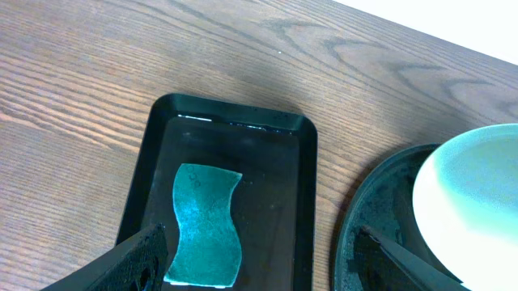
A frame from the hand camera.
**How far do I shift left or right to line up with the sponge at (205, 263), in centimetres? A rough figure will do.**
left: 5

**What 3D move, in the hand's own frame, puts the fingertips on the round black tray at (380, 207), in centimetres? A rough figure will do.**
right: 15, down: 14 and forward: 19

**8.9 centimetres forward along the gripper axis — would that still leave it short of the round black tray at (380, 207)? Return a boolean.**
true

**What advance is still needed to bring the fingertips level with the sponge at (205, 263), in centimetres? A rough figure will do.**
10

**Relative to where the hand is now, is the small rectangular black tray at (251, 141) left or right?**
left

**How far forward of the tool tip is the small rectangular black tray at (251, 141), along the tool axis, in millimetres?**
228

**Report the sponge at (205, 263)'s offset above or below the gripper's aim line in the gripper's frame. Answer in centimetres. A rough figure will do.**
down: 14

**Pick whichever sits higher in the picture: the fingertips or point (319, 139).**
point (319, 139)

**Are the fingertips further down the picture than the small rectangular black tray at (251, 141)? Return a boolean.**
true

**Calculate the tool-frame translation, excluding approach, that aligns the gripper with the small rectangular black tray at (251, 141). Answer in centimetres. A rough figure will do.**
left: 1 and down: 7

